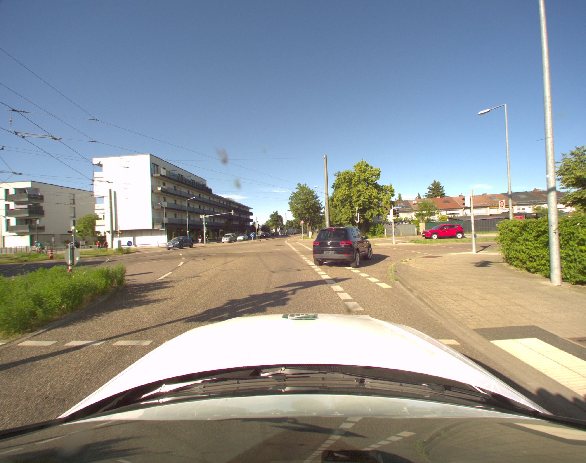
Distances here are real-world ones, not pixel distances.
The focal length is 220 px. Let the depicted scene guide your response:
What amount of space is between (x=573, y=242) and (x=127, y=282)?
11.2 meters

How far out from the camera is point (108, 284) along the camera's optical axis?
5.30m

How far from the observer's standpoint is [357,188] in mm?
29896

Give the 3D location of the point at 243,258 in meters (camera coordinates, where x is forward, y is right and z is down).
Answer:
(12.35, -3.00, 1.60)

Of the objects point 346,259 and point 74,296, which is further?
point 346,259

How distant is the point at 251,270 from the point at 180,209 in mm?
42798

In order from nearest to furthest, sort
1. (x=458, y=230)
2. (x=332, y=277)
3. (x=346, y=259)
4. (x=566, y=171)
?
(x=332, y=277), (x=346, y=259), (x=566, y=171), (x=458, y=230)

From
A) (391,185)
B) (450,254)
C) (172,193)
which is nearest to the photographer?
(450,254)

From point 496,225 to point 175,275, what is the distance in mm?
11242

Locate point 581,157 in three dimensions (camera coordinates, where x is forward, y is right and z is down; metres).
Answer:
(13.10, 16.98, -4.32)

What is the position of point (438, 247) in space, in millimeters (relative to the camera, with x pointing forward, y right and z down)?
(15451, 9953, 1204)

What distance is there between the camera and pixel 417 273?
6.62 meters

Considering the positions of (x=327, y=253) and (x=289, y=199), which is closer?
(x=327, y=253)

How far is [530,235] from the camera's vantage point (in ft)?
19.0

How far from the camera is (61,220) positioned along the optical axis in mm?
46564

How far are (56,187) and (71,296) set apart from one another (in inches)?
2478

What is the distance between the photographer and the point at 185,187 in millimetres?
48964

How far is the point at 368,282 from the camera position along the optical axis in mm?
6297

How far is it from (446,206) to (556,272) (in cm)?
5339

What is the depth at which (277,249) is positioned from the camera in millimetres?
18391

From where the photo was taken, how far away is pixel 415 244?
60.3ft

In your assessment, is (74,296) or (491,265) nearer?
(74,296)

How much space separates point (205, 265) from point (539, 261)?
1140cm
